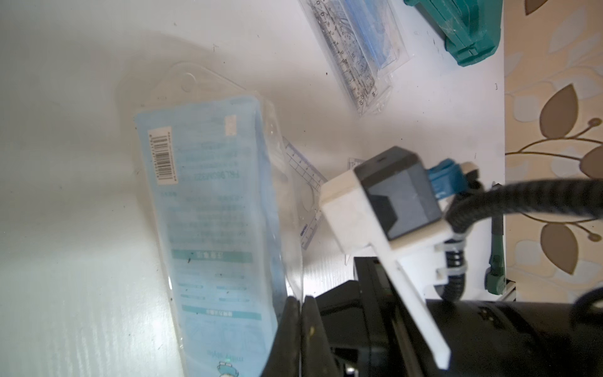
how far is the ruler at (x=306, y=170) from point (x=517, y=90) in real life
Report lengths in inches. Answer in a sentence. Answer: The segment joining point (x=517, y=90) and the ruler at (x=306, y=170) has a length of 27.1 inches.
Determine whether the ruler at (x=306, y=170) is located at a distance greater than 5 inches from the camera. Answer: Yep.
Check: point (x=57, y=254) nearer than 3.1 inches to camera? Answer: Nope.
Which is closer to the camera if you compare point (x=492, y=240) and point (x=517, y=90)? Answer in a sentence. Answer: Comparing point (x=492, y=240) and point (x=517, y=90), the smaller distance from the camera belongs to point (x=492, y=240).
